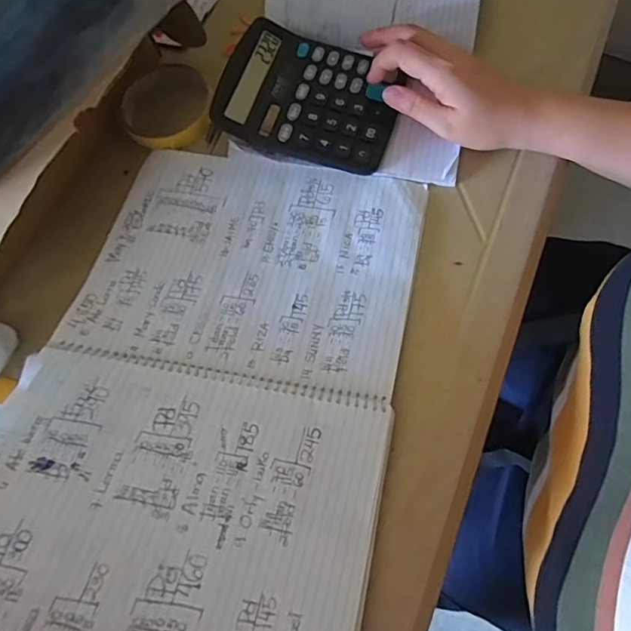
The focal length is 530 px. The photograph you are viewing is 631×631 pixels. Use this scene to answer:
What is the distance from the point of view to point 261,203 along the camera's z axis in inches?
17.67

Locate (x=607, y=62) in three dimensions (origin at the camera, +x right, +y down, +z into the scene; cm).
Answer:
(75.4, -65.4, 118.6)

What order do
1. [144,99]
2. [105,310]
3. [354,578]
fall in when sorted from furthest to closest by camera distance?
[144,99] → [105,310] → [354,578]

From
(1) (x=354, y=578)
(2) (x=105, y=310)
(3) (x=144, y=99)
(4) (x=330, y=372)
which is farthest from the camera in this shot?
(3) (x=144, y=99)

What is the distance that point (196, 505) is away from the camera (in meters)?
0.37

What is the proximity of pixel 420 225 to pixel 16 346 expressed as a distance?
12.29 inches

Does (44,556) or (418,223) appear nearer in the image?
(44,556)

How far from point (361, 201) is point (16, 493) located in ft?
0.97

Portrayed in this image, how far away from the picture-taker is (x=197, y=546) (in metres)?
0.36

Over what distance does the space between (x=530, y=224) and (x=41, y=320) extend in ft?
1.29

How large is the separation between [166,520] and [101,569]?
4.0cm

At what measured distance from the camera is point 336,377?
0.39m

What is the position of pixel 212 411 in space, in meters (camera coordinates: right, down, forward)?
(-0.064, 0.060, 0.390)

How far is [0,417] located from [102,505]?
0.291ft

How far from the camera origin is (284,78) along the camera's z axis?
445 millimetres

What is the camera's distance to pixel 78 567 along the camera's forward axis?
1.188 ft

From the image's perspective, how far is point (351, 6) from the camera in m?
0.45

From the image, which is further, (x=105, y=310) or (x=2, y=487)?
(x=105, y=310)

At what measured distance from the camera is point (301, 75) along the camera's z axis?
1.465 feet

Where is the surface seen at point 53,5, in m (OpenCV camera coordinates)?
(-0.178, -0.218, 0.376)

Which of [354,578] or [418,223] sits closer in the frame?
[354,578]

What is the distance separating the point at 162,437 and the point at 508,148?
1.091 ft

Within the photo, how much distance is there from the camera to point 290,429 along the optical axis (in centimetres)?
37.6
